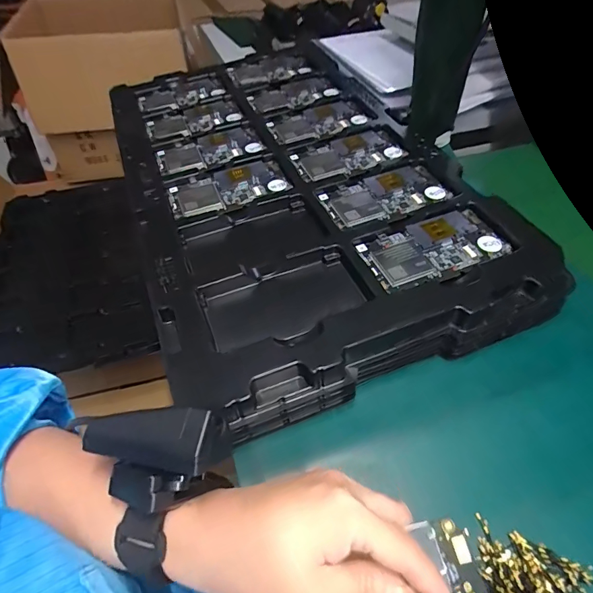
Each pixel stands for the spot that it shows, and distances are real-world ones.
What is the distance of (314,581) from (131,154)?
48.8 centimetres

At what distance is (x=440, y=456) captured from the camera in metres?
0.282

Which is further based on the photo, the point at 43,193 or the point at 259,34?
the point at 43,193

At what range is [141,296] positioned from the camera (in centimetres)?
74.7

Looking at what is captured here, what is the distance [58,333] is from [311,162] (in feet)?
1.880

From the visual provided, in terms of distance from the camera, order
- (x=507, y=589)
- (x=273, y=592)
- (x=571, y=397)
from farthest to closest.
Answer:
(x=571, y=397) > (x=507, y=589) > (x=273, y=592)

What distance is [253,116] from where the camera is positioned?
1.712 ft

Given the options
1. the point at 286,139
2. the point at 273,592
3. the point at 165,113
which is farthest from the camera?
the point at 165,113

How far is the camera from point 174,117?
1.804ft

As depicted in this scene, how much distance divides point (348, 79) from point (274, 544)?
59.4cm

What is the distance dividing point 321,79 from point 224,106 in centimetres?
15.0

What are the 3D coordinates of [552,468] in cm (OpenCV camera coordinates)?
(17.4, 11.7, 27.0)

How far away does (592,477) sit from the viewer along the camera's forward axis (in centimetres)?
26.4

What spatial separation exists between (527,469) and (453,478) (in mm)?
50

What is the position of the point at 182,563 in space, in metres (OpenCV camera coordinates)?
(-0.053, 0.125, 0.187)

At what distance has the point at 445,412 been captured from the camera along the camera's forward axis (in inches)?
11.83

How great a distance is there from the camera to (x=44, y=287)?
765 mm

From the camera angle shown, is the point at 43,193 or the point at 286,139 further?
the point at 43,193

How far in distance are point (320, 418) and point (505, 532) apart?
0.136 metres

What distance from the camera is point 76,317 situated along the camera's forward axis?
2.420 ft

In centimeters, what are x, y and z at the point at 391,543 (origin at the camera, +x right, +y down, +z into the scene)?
(4.4, 11.3, 18.2)

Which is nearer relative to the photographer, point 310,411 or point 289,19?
point 310,411

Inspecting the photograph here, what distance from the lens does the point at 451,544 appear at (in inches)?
7.89
